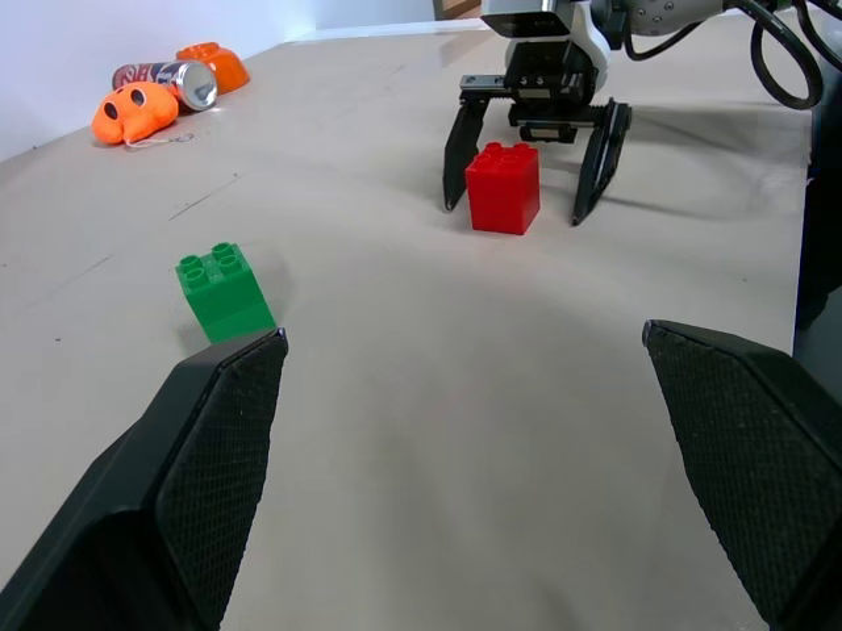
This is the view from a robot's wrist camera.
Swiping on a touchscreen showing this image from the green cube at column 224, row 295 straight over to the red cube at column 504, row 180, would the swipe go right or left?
right
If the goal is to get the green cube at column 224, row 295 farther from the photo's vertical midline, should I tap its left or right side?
right
